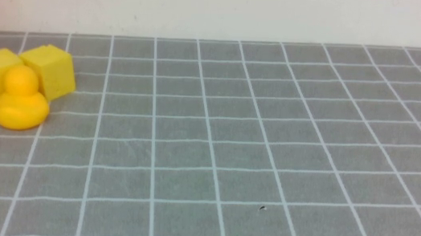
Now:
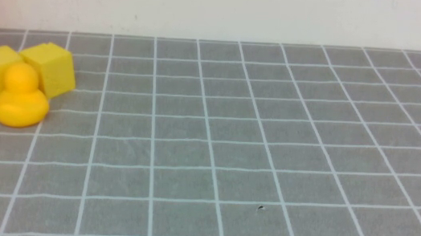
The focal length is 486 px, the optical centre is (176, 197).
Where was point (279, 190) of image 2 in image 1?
[280, 190]
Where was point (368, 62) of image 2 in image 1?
[369, 59]
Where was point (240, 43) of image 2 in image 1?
[240, 43]
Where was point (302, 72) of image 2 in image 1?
[303, 71]
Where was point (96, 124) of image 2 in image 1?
[96, 125]
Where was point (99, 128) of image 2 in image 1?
[99, 130]
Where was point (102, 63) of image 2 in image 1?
[102, 64]
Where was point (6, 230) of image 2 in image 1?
[6, 233]
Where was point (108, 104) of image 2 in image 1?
[109, 106]
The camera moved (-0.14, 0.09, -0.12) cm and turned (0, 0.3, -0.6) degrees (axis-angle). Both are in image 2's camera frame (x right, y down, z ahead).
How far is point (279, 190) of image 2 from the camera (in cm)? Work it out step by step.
In image 1: (280, 190)
Lens distortion: small
Without the rotation = (280, 190) rotated by (0, -0.3, 0.6) degrees = (277, 191)
Disparity in x = 277 - 279 = -2 px, too small to triangulate
Depth by eye ≈ 38.0 cm
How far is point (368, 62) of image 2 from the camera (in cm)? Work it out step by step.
In image 1: (369, 59)
Lens distortion: small
Without the rotation = (369, 59) rotated by (0, -0.3, 0.6) degrees = (367, 61)
Disparity in x = 367 - 368 = -1 px, too small to triangulate
Depth by eye ≈ 57.1 cm
